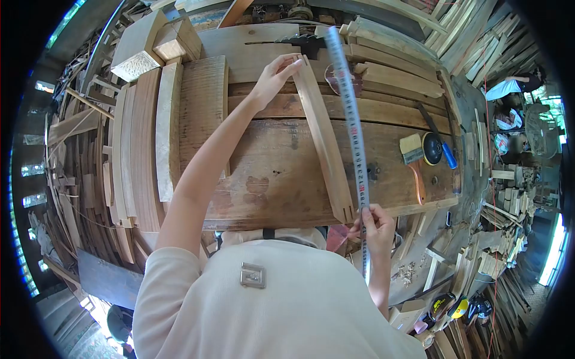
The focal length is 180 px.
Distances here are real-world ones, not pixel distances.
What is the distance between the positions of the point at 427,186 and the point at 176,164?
0.61m

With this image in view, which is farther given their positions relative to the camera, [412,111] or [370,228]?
[412,111]

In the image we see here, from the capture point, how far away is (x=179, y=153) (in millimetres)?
308

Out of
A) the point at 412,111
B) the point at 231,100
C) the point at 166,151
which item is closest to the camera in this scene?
the point at 166,151

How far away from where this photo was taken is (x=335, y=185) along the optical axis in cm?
32.9

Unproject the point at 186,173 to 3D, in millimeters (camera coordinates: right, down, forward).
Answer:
(-156, -17, 242)

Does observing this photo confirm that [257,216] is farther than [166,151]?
Yes

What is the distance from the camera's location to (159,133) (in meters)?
0.27

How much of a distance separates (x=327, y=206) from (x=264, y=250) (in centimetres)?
21.4

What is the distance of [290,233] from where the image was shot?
37.6 centimetres

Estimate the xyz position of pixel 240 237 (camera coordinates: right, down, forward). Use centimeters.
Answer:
(-10.7, 11.0, 36.8)

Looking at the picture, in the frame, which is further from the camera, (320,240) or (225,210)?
(320,240)

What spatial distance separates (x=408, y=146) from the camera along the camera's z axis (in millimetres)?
385

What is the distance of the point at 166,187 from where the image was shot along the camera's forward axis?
0.918 ft

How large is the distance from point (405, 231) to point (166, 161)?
1.64 metres

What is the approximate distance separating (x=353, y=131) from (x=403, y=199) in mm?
259

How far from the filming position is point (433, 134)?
0.40 meters

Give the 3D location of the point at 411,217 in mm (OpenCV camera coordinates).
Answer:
(1053, 281, 1349)

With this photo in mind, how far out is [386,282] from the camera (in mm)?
281

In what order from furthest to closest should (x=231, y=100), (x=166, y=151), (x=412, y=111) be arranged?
(x=412, y=111) → (x=231, y=100) → (x=166, y=151)

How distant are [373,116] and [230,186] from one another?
1.182ft

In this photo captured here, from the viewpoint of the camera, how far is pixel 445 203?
44.4 cm

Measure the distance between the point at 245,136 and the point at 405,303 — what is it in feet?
3.50
